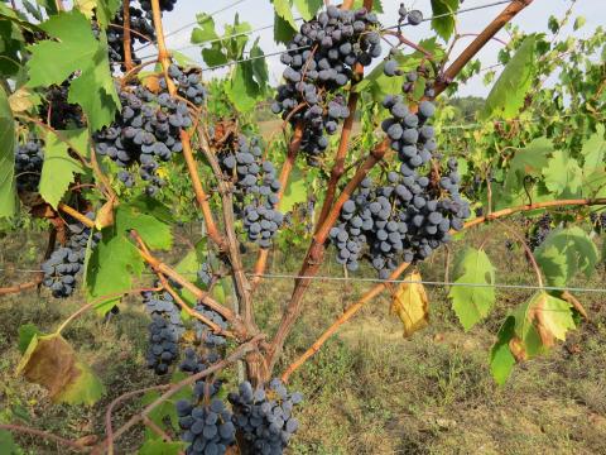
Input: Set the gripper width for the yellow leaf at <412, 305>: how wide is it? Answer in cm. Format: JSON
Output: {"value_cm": 4.1}
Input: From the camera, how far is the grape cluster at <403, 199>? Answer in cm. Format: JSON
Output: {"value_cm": 78.1}
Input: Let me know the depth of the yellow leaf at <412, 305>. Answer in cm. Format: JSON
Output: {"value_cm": 87.1}
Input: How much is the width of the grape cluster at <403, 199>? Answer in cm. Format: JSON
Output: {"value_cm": 11.4}
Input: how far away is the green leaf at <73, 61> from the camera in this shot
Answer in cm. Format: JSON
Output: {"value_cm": 75.2}
